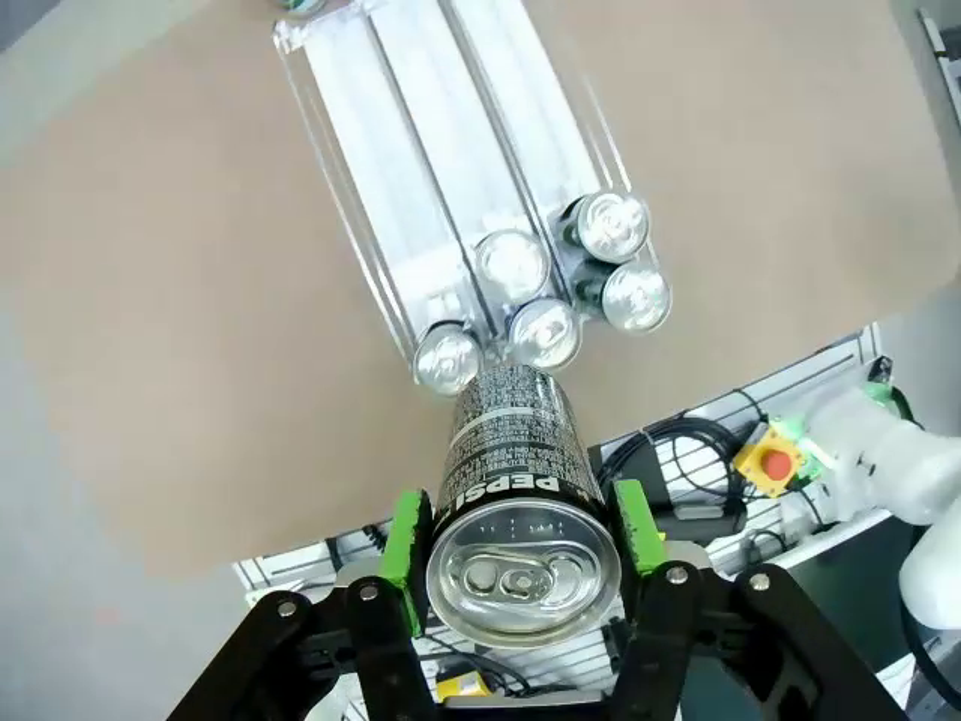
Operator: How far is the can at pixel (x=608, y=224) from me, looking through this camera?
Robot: 14.2 in
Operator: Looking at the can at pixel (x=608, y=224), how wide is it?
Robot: 2.2 in
